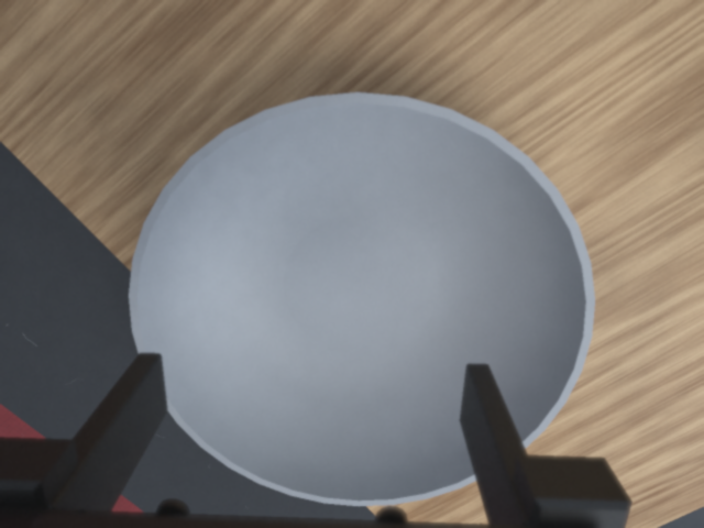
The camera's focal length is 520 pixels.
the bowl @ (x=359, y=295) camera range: 223 millimetres
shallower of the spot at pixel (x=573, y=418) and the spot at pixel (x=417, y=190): the spot at pixel (x=417, y=190)
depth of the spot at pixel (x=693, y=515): 268 millimetres
